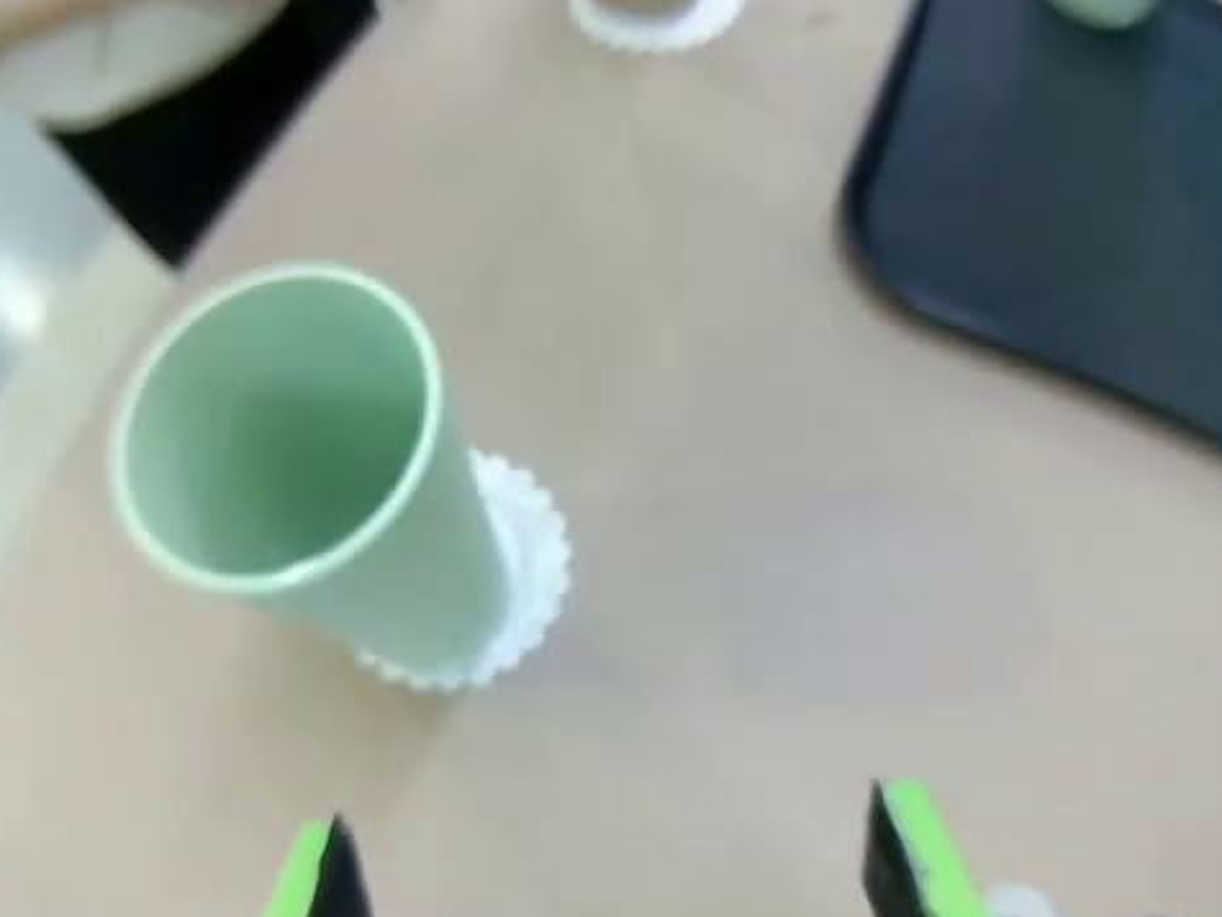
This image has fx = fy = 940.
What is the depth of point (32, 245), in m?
1.61
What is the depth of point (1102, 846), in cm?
30.0
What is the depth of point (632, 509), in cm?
37.1
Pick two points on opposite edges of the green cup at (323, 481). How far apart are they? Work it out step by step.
Actual size ≈ 8.1 cm
Endpoints: (274, 610), (395, 297)
Size in the image = √((395 - 274)² + (610 - 297)²) = 336 px
